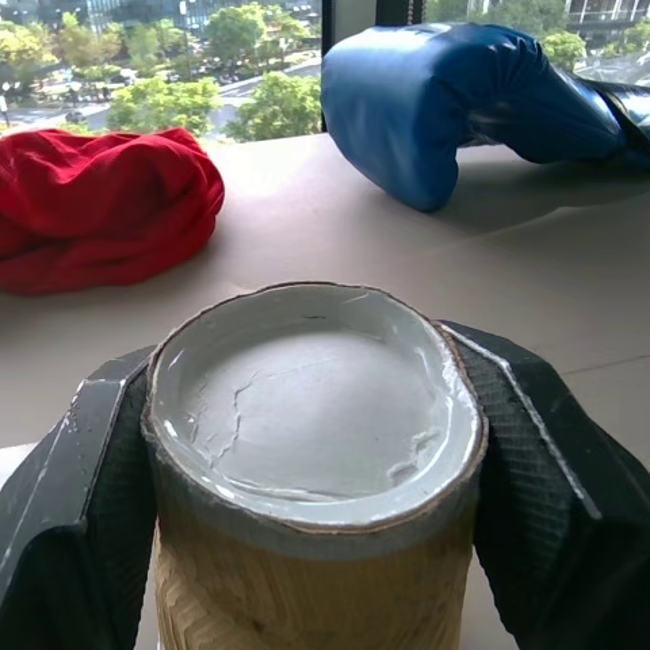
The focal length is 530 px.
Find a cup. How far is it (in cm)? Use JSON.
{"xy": [314, 423], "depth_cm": 7.5}
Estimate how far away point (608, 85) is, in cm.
36.7
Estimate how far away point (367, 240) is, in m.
0.328
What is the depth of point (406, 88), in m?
0.287
